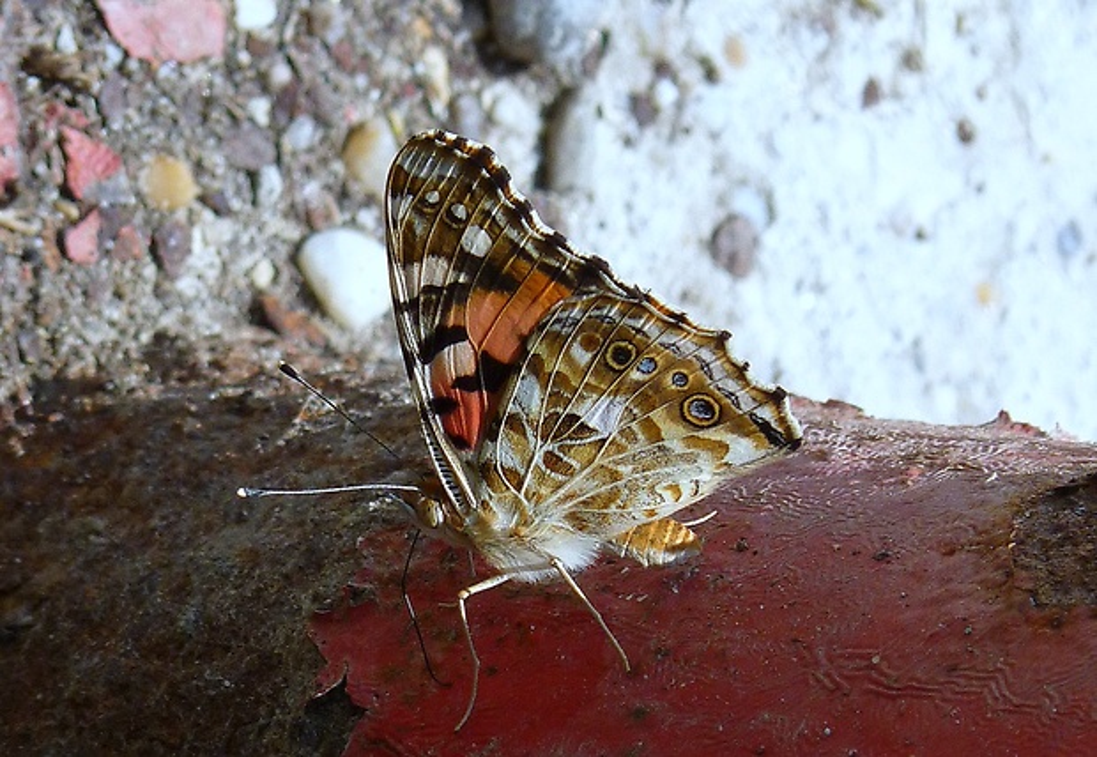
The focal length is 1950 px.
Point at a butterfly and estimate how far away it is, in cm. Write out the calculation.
Position in the image: (551, 386)
Opposite edges: (397, 158), (673, 561)
Span in pixels = sqrt((673 - 397)^2 + (561 - 158)^2) = 488 px
Actual span ≈ 3.6 cm
Distance from the camera = focal length * actual span / span in pixels = 1950 * 3.6 / 488 = 14.4 cm
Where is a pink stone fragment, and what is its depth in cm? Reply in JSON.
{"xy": [87, 161], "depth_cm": 18.3}
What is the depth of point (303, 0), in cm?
19.9
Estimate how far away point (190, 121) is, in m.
0.190
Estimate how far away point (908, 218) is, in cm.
24.4
